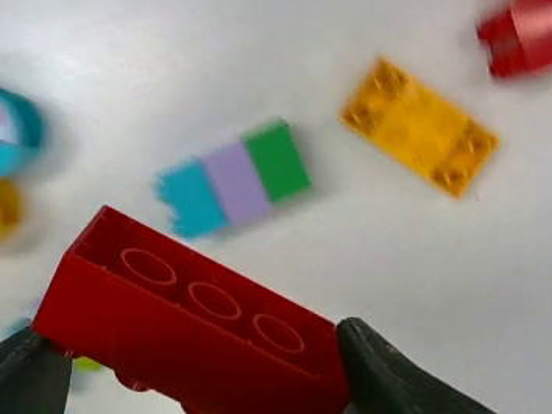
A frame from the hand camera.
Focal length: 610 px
Quick check: how far is point x=364, y=342 from point x=103, y=191? Use inches. Tell me briefly.
Straight-line distance, point x=364, y=342 to point x=103, y=191: 7.7 inches.

Quick check: how far is point x=100, y=285 from point x=205, y=99? Use inches. Tell me briefly.
Straight-line distance, point x=100, y=285 to point x=205, y=99: 7.3 inches.

Quick check: how far is point x=175, y=322 from point x=362, y=147? Use inches. Tell me briefly.
Straight-line distance, point x=175, y=322 to point x=362, y=147: 7.6 inches.

Of the two, point x=362, y=147 and point x=100, y=285, which is closest to the camera? Tell me briefly.
Of point x=362, y=147 and point x=100, y=285, the camera is closer to point x=100, y=285.

